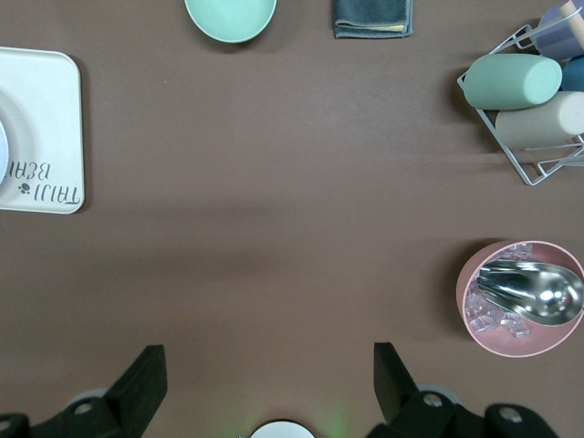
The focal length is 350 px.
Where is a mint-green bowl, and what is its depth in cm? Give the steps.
Position in the image: (228, 20)
Edge pixels: (193, 21), (268, 21)
Span in the image = 268 - 193 = 75 px
Real span ≈ 11.1 cm
Distance from the camera = focal length · real span / span in the image = 350 · 11.1 / 75 = 51.8 cm
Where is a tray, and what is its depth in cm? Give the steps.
Position in the image: (39, 79)
Edge pixels: (42, 51), (42, 212)
Span in the image = 212 - 51 = 161 px
Real span ≈ 26.7 cm
Distance from the camera = focal length · real span / span in the image = 350 · 26.7 / 161 = 58.0 cm
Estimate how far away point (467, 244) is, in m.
0.632
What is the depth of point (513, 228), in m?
0.625
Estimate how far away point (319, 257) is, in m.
0.638
